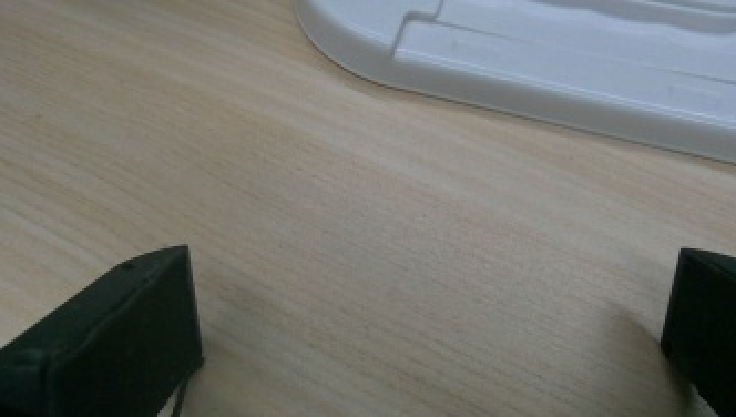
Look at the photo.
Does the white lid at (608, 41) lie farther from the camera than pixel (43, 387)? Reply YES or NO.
YES

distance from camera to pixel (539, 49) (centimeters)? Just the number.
12.2

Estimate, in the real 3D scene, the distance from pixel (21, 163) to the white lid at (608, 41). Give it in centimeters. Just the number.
15.4

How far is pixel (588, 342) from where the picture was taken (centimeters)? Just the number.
9.4

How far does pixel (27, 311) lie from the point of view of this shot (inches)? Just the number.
4.0

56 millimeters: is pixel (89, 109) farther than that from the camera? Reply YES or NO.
YES

